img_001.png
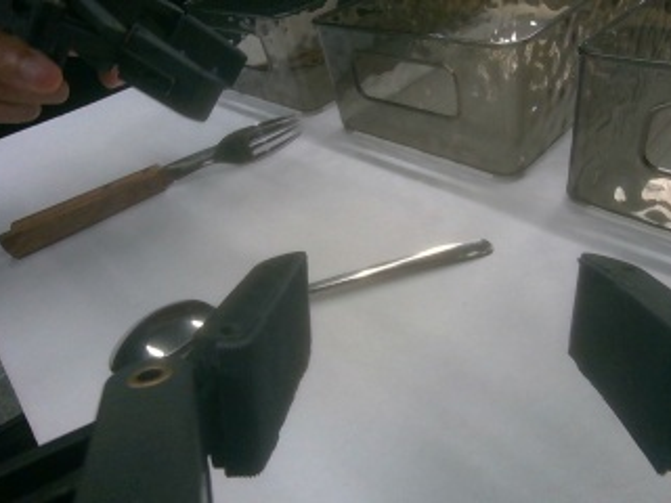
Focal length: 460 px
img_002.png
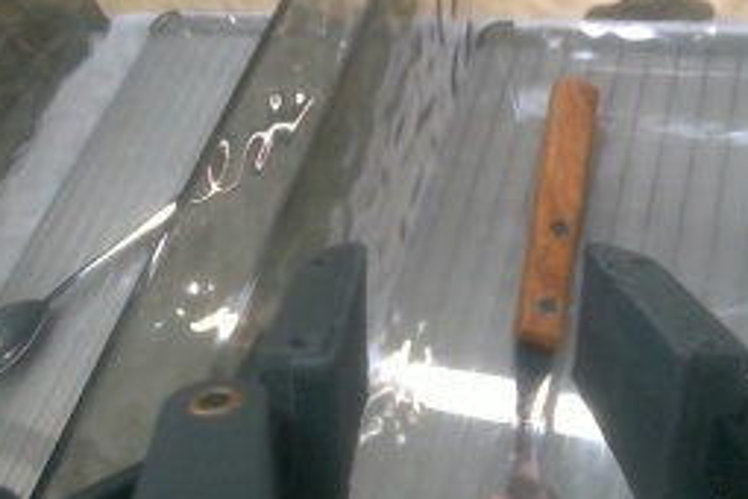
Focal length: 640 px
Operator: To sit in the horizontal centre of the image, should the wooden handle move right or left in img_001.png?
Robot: Right
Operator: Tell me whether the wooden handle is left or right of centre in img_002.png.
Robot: Right
